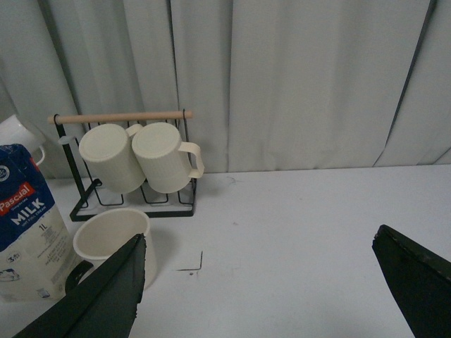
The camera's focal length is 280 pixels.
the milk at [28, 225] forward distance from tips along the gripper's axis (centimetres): 16
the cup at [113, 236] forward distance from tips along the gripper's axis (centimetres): 22
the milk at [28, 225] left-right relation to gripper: left
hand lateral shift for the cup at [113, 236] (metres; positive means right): -0.17
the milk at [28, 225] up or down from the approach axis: down
